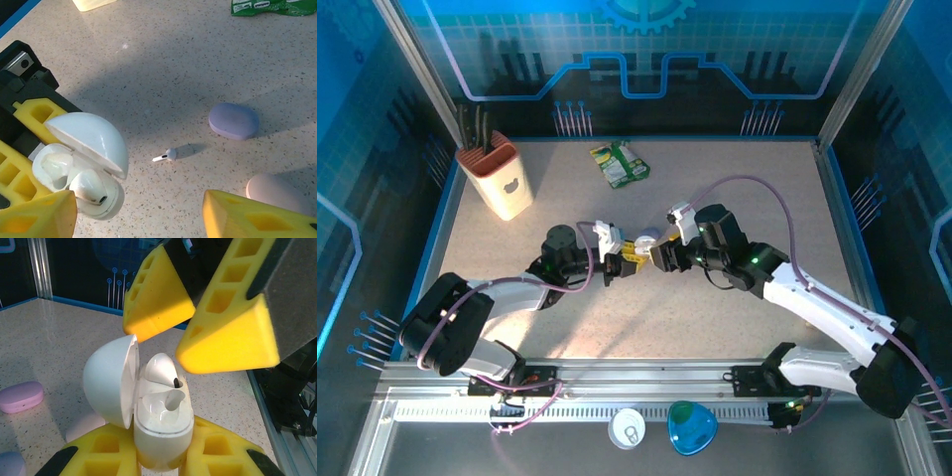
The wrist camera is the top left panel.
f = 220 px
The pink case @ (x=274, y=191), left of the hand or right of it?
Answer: right
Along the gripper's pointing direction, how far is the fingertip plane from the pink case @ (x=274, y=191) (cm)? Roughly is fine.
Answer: 10
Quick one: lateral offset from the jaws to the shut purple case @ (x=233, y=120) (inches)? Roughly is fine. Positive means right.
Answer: 5
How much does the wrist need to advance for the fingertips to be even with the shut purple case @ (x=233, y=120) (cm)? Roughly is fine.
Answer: 18
